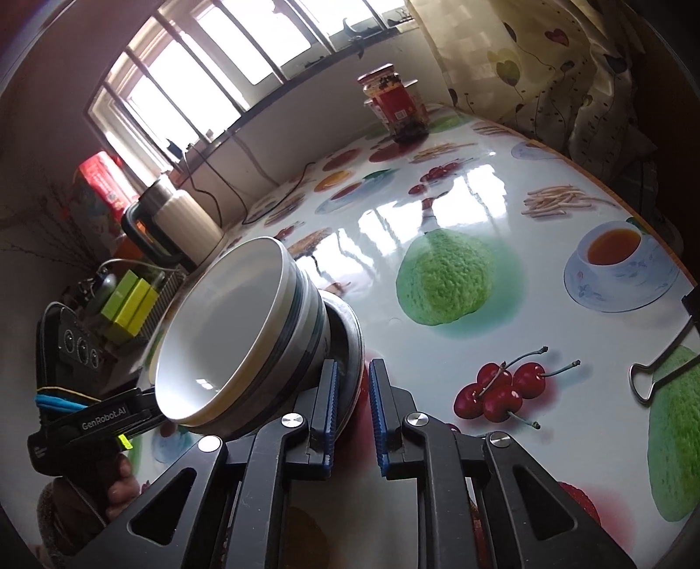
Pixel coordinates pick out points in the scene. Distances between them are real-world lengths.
Operator: How far is point (202,100) to point (145,133)?
Robot: Estimated: 21.9 cm.
Operator: How far is point (236,238) to point (477,214)?
Robot: Estimated: 50.1 cm.
Operator: How far is point (145,258) to point (404,87)?
Robot: Estimated: 76.7 cm.
Operator: Does point (391,524) appear deeper in the image than point (404,87)?
Robot: no
Operator: Depth of point (202,100) from the viewer?
Robot: Looks like 51.0 cm.
Operator: Tell me the distance from the viewpoint to point (145,133).
Robot: About 52.5 cm from the camera.
Operator: Which is the closer of the two, point (236,238) or point (477,214)?
Robot: Point (477,214) is the nearer one.
